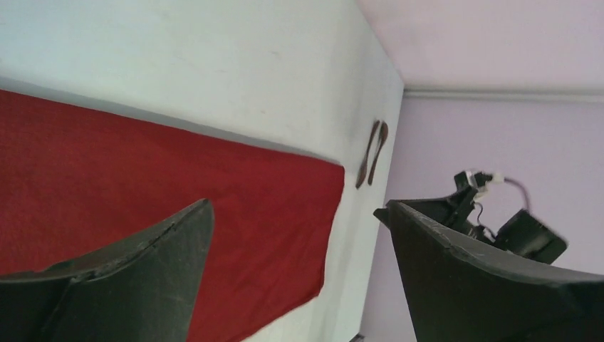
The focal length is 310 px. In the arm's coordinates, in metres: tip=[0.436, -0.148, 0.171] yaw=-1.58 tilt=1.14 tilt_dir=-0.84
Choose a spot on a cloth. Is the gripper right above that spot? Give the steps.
Cloth: pixel (103, 171)
Where the gripper would land: (126, 172)
Gap right in the picture ≈ -0.016 m
Gap up in the picture ≈ 0.004 m
Picture right, in the arm's axes = (cos(yaw), sin(yaw)) = (cos(-1.58), sin(-1.58)) = (-0.009, -1.000)
Picture up, in the arm's axes = (-sin(yaw), cos(yaw)) = (1.000, -0.009)
Move = gap right × picture right + gap up × picture up = -0.016 × (-0.009, -1.000) + 0.004 × (1.000, -0.009) = (0.004, 0.016) m
New position = tip + move = (0.436, -0.148) + (0.004, 0.016) = (0.440, -0.132) m
Distance to move = √(0.004² + 0.016²) = 0.016 m
Lined up (within 0.02 m)? 0.016 < 0.02, so yes
